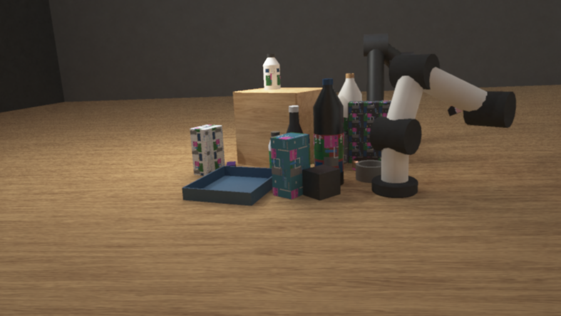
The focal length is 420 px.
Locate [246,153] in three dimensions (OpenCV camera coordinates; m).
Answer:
(-0.124, -0.017, 1.520)

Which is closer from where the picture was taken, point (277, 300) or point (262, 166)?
point (277, 300)

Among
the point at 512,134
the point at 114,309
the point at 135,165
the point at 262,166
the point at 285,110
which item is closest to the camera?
the point at 114,309

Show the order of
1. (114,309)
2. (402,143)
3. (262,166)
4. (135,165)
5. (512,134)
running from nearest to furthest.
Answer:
1. (114,309)
2. (402,143)
3. (262,166)
4. (135,165)
5. (512,134)

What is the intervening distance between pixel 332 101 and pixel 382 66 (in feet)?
2.148

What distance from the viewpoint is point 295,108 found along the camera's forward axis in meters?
1.258

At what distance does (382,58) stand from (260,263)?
48.14 inches

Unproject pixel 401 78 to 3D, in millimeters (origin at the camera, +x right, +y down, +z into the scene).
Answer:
(327, -215, 1132)

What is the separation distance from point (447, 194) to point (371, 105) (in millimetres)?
435

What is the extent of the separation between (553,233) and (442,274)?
0.317 metres

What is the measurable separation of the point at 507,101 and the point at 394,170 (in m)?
0.332

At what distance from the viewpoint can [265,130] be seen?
4.746 feet

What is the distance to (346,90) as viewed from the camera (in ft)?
4.997

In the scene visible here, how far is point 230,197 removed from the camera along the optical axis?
110.7 centimetres

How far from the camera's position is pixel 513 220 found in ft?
3.045

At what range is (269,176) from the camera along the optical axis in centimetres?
133.2

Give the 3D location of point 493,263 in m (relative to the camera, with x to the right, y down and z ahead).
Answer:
(0.378, 0.188, 0.742)

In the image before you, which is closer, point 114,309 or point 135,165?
point 114,309

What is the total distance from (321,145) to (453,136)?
976 millimetres

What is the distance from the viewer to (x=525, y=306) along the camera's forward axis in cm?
61.2

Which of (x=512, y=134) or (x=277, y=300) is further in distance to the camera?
(x=512, y=134)

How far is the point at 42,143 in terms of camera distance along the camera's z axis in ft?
7.159

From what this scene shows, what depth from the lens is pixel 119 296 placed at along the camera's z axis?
2.252 feet
